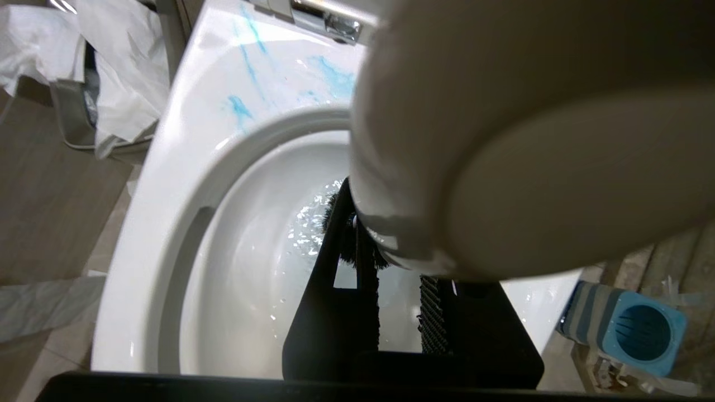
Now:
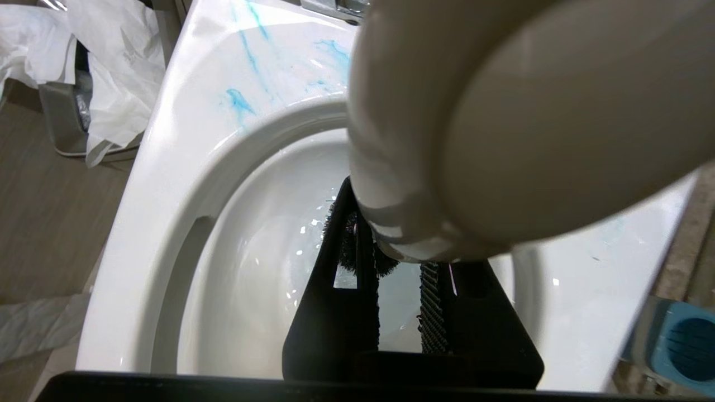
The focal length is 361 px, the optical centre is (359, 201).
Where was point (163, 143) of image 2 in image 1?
[172, 142]
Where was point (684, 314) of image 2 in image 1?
[632, 301]
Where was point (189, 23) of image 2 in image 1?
[196, 36]
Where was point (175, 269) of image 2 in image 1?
[181, 253]
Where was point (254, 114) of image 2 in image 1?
[252, 119]
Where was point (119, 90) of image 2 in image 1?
[125, 89]
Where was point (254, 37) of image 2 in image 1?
[253, 51]
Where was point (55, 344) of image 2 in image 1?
[59, 323]
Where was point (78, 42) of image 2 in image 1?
[87, 43]
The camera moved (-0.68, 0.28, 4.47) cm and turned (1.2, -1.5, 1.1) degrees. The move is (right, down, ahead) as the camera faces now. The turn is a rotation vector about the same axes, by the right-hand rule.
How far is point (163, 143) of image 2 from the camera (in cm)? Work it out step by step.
Match in image 1: (172, 142)
Lens distortion: small
Corrected for the turn = (172, 142) rotated by (-1.2, 1.5, -1.1) degrees = (183, 154)
Parallax in x = 183 - 163 = 20 px
Pixels from centre = 183 - 359 = -176 px
Depth = (focal length × move right - pixels from centre × move ahead) / parallax = (361 × (-0.68) - (-176) × 4.47) / 20 = (-245.48 - (-786.72)) / 20 = 541.24 / 20 = 27.1 cm
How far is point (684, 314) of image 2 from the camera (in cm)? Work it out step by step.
Match in image 1: (632, 301)
Lens distortion: small
Corrected for the turn = (632, 301) rotated by (-1.2, 1.5, -1.1) degrees = (651, 306)
Parallax in x = 651 - 684 = -33 px
Pixels from centre = 651 - 359 = 292 px
Depth = (focal length × move right - pixels from centre × move ahead) / parallax = (361 × (-0.68) - 292 × 4.47) / (-33) = (-245.48 - 1305.24) / (-33) = -1550.72 / (-33) = 47.0 cm
